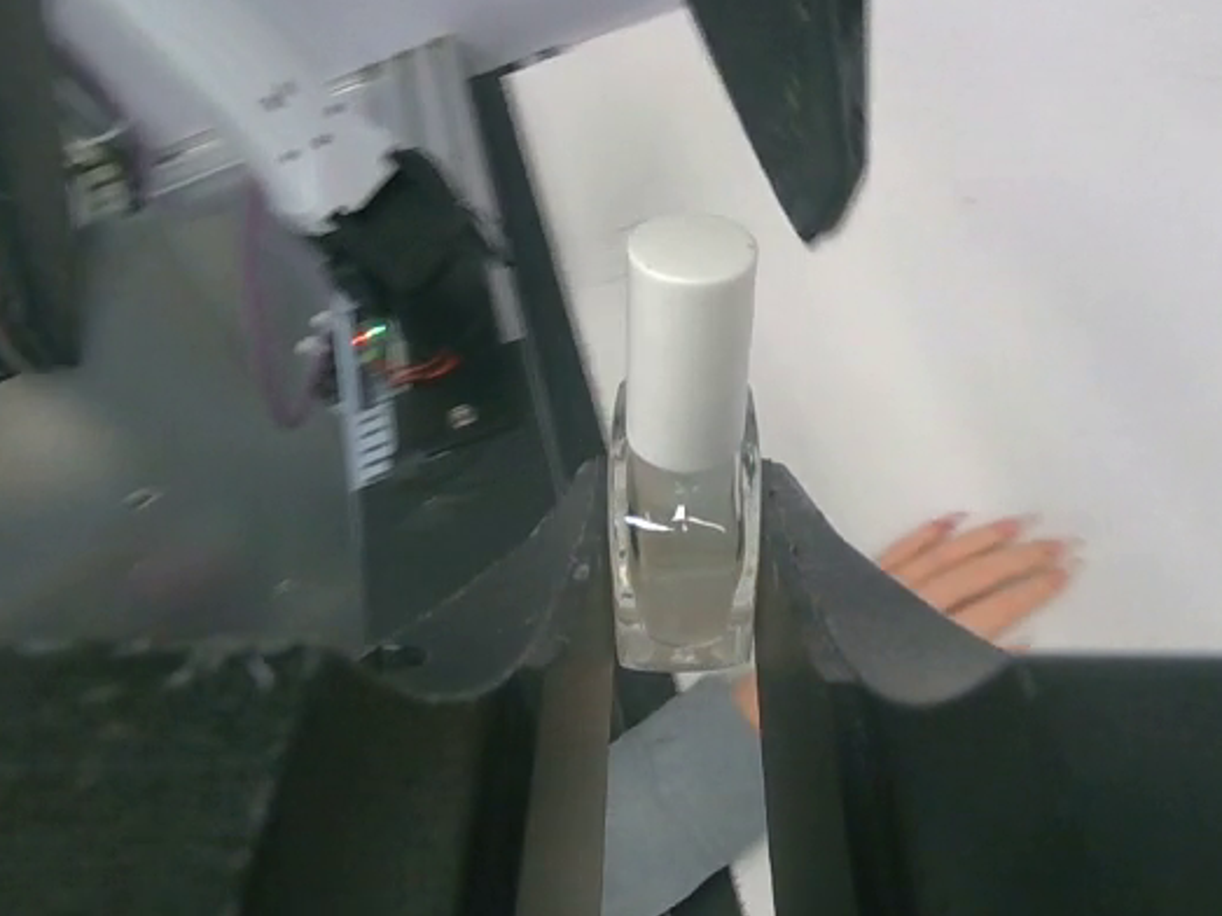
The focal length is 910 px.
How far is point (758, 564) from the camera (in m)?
0.122
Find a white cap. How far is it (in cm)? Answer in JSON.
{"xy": [690, 265], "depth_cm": 10.5}
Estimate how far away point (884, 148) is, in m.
0.638
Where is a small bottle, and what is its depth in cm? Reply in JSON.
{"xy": [685, 456], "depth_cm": 11.6}
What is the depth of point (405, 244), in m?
0.513
